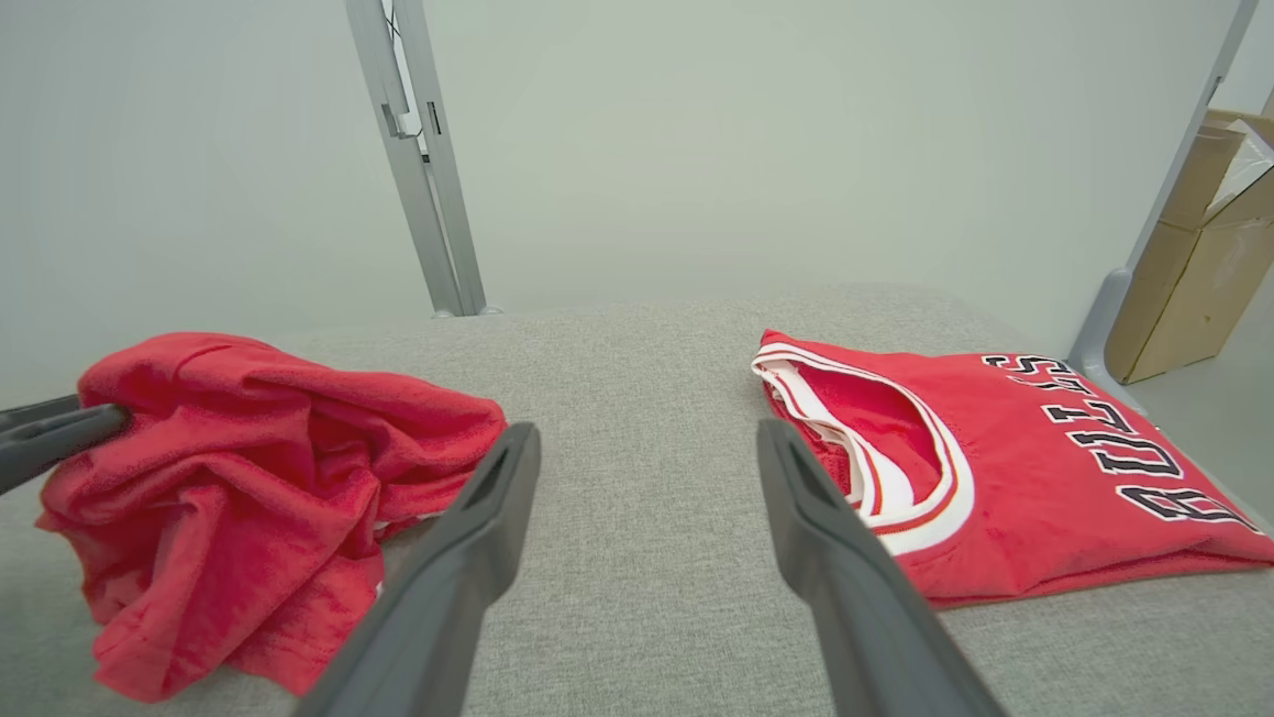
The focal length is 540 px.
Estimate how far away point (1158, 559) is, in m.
0.229
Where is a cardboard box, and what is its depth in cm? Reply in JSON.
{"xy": [1221, 232], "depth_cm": 80.1}
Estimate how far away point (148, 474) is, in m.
0.181
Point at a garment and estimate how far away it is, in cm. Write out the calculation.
Location: (283, 458)
Edge pixels: (225, 662), (297, 358)
Apparent size = sqrt((297 - 225)^2 + (662 - 358)^2) = 312 px
Real size ≈ 11.4 cm
Distance = focal length * real size / apparent size = 540 * 11.4 / 312 = 19.7 cm
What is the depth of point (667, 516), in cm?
26.4
